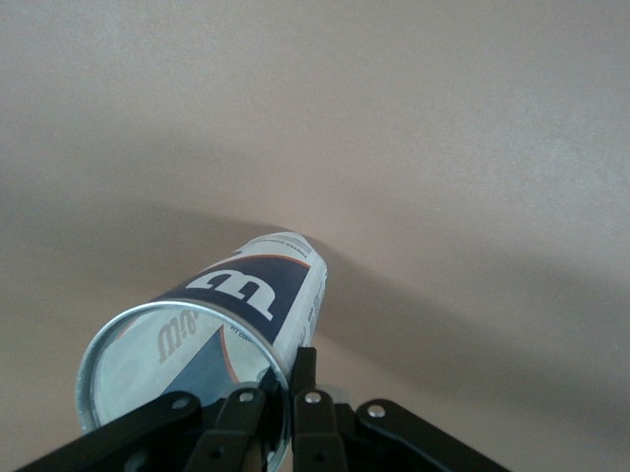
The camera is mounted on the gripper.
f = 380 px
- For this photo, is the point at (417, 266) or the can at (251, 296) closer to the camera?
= can at (251, 296)
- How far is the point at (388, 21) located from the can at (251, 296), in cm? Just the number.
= 24.2
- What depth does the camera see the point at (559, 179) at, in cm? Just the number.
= 30.1
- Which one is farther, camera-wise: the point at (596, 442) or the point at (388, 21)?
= point at (596, 442)
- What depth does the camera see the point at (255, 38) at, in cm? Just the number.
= 29.2
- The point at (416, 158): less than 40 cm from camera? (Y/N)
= Y
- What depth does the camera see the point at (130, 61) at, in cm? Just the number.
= 30.3
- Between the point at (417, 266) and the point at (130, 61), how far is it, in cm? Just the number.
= 28.8
